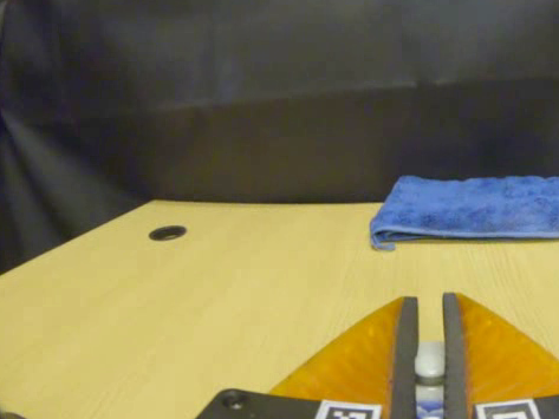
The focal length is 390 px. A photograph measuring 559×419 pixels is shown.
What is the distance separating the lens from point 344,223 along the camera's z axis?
529mm

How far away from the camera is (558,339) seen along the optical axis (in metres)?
0.209

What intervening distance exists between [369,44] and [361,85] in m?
0.070

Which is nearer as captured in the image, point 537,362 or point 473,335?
point 537,362

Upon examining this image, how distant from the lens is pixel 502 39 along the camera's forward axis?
1.325 feet

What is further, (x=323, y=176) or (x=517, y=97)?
(x=323, y=176)

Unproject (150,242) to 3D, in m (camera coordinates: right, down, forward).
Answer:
(-0.199, 0.062, 0.551)

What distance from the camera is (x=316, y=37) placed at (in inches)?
19.74

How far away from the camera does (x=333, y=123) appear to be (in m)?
0.546

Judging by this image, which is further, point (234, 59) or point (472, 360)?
point (234, 59)

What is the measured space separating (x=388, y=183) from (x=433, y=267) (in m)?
0.228

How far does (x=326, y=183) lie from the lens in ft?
1.964

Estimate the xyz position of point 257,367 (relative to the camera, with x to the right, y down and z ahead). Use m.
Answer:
(-0.028, 0.136, 0.269)

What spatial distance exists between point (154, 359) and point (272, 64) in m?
0.475

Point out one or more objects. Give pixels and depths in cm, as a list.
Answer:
- table (137, 305): 37.9 cm

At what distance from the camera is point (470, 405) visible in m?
0.075

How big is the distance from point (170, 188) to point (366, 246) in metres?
0.428

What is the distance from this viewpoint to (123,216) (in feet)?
2.265
